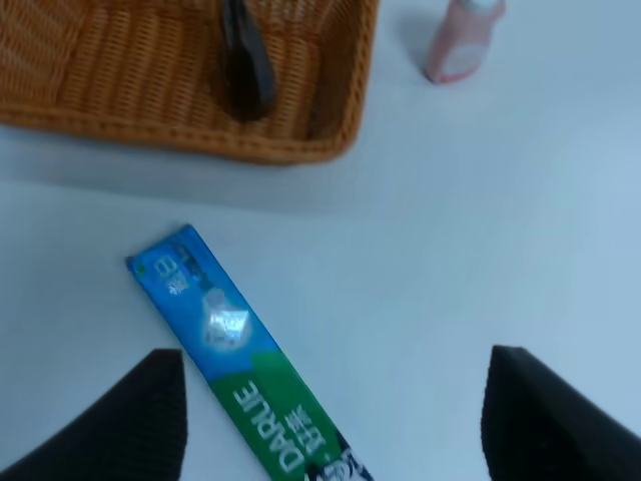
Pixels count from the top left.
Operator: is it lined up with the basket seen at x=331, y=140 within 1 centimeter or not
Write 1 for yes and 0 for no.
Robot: 0
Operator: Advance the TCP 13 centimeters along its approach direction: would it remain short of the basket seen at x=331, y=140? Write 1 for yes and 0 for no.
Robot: 1
